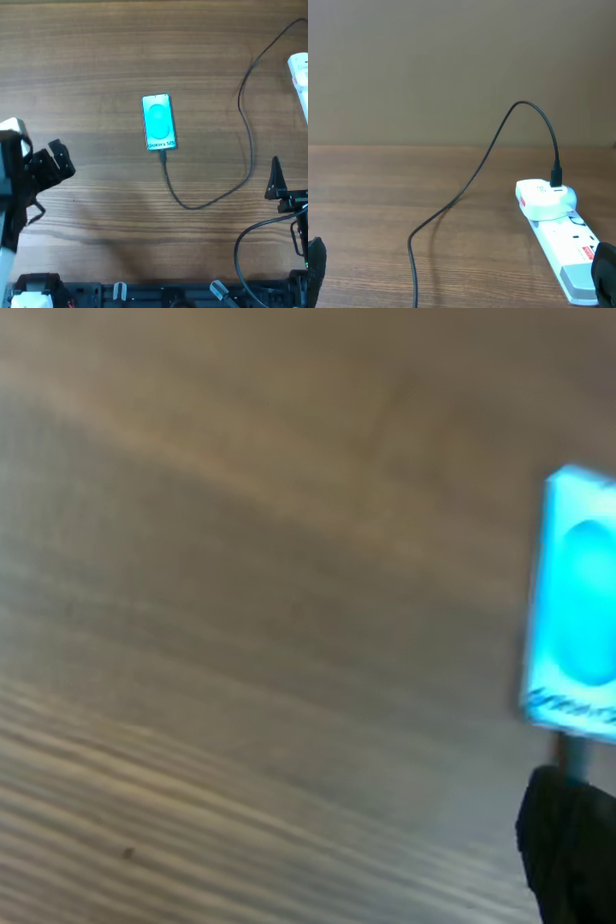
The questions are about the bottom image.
For the fingertips to be even with the phone near <591, 606>, the arm must advance 22.9 cm.
With respect to the fingers, the phone near <591, 606> is located on the right.
